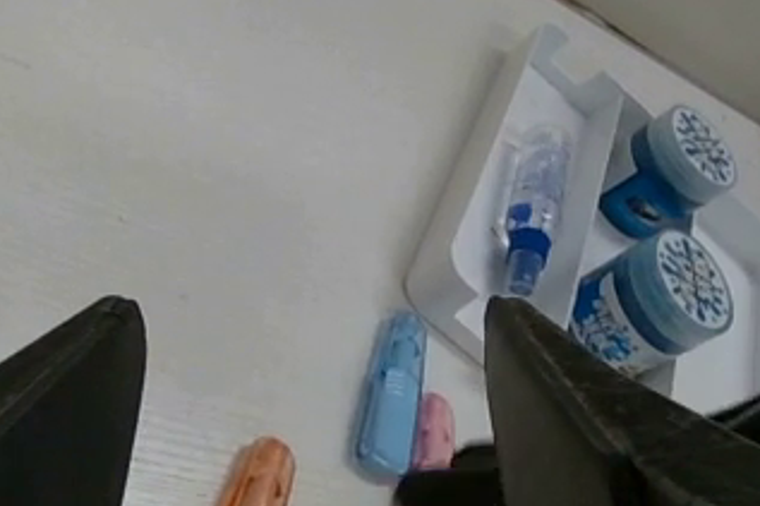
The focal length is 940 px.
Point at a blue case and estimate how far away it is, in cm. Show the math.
Position in the image: (394, 394)
Edge pixels: (362, 390), (423, 402)
Span in the image = sqrt((423 - 362)^2 + (402 - 390)^2) = 62 px
Physical span ≈ 2.8 cm
Distance from the camera = focal length * physical span / span in the image = 940 * 2.8 / 62 = 42.5 cm
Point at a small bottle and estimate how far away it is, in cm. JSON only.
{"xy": [531, 202], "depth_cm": 53.3}
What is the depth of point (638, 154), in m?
0.596
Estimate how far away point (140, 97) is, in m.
0.433
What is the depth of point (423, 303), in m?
0.470
